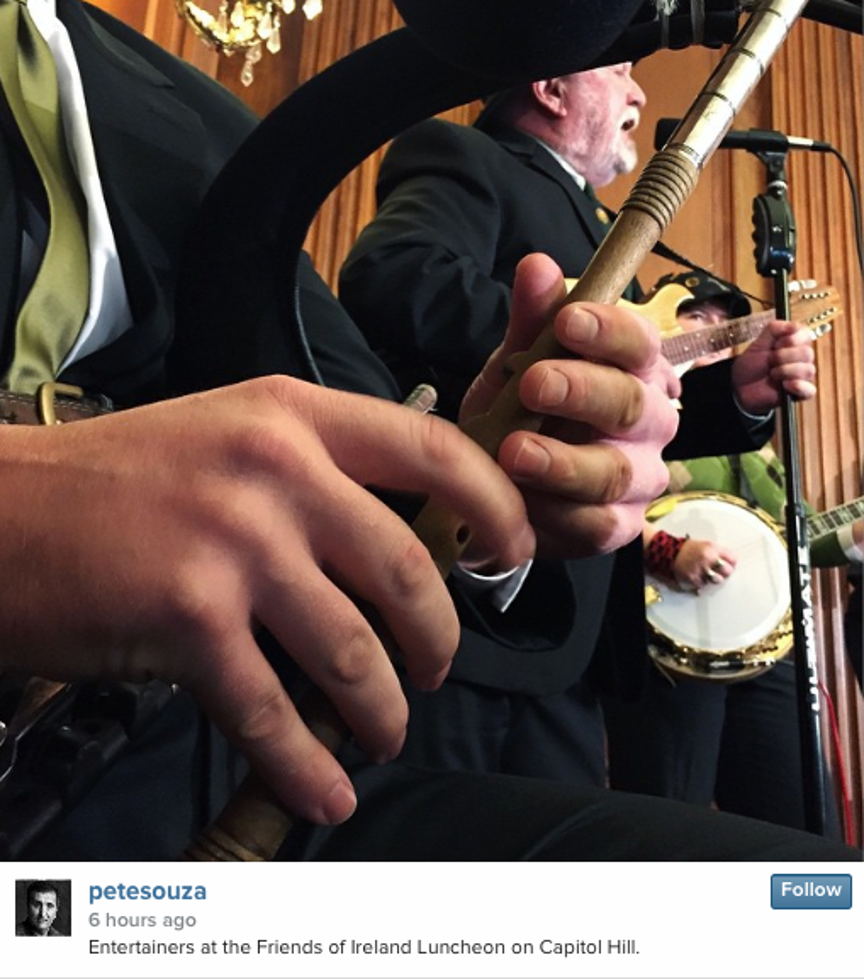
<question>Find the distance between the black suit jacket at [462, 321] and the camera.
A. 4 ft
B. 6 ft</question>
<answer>B. 6 ft</answer>
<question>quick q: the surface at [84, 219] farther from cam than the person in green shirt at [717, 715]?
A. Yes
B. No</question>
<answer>B. No</answer>
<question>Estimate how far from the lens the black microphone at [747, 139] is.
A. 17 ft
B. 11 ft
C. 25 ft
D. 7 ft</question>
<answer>D. 7 ft</answer>
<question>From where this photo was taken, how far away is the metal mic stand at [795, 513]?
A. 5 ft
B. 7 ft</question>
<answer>B. 7 ft</answer>
